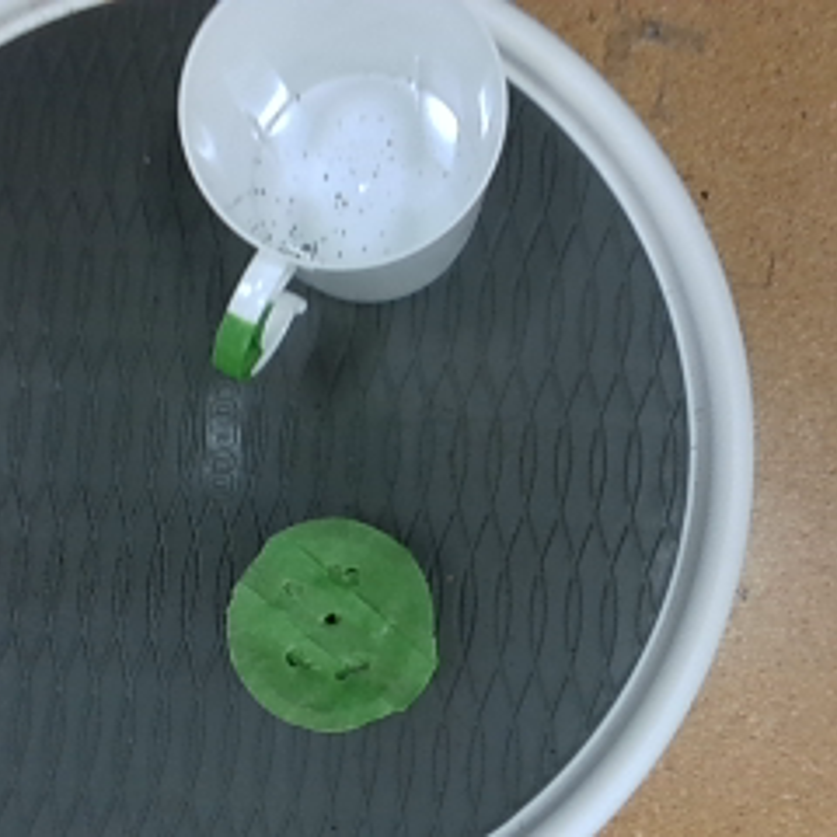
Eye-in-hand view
### Tell me if the green pod would slide into a 2.8 cm opening without touching the sides. Yes or no?
No.

### Tell me how far into the scene the cup sits, measured from the camera.
About 30.4 cm.

